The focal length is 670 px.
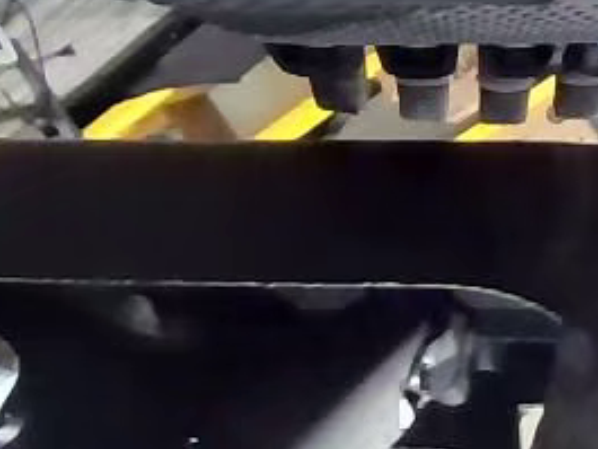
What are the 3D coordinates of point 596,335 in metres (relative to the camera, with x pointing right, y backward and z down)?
(0.029, -0.063, 0.011)

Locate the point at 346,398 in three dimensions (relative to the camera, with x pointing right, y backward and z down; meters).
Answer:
(0.011, -0.158, 0.039)

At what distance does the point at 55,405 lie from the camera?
0.149 m

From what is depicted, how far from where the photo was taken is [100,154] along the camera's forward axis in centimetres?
17.2

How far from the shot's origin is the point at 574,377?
68mm

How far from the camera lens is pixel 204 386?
0.160 metres

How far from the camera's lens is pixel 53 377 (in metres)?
0.152

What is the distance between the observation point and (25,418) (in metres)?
0.144

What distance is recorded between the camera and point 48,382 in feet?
0.493

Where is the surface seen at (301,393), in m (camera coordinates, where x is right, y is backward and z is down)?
(0.001, -0.159, 0.038)

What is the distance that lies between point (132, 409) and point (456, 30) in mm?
106

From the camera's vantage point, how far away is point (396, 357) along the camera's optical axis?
16.3 cm

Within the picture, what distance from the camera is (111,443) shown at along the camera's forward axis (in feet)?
0.492
